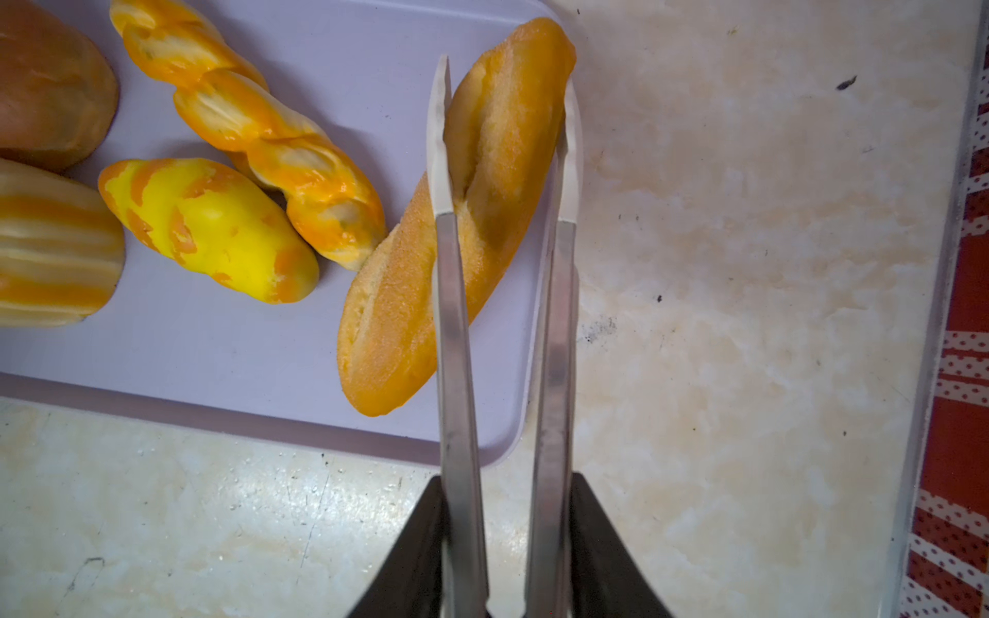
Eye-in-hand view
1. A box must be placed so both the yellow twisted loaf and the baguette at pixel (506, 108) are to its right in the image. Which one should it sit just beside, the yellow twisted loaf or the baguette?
the yellow twisted loaf
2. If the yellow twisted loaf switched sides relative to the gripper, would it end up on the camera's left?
no
